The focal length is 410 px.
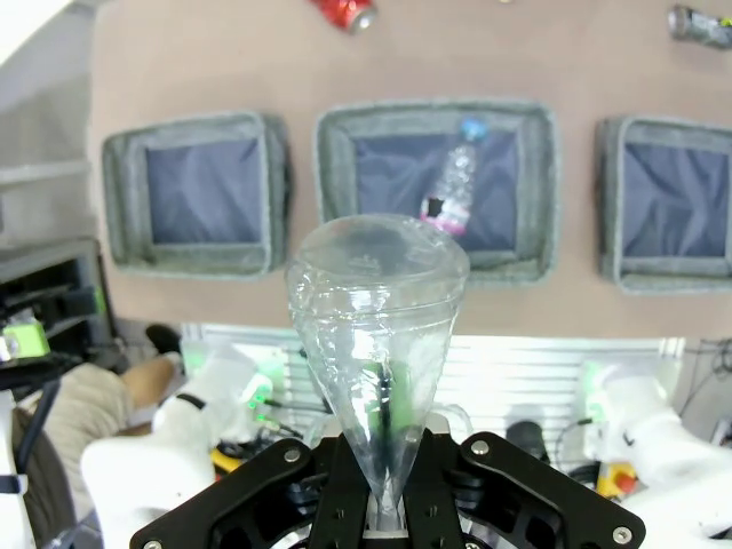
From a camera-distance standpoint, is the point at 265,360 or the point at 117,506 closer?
the point at 117,506

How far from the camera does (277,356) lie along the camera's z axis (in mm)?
815

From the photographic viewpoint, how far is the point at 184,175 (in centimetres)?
59.7

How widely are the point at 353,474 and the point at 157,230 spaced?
652 mm

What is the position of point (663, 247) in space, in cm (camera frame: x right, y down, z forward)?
(43.3, -5.5, 49.4)

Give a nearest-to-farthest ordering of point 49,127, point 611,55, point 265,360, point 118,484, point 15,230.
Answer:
1. point 611,55
2. point 118,484
3. point 265,360
4. point 49,127
5. point 15,230

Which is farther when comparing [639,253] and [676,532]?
[639,253]

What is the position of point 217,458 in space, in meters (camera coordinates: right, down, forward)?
(-0.343, 0.407, 0.894)

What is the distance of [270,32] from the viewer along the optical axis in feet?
1.69

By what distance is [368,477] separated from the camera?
0.09 m

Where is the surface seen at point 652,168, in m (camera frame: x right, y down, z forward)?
(0.399, -0.161, 0.466)

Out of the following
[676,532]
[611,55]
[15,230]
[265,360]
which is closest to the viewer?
[676,532]

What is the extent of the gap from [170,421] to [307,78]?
56.3 cm

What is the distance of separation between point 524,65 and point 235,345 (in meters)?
0.73

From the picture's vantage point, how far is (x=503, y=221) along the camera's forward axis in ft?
1.75

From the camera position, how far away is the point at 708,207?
0.46 meters

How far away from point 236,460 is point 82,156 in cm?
164.9

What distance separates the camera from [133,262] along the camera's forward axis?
0.62 meters

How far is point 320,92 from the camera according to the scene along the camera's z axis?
1.744ft

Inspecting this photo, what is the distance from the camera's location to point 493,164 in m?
0.51

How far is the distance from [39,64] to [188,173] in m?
2.06

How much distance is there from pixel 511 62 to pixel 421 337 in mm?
516
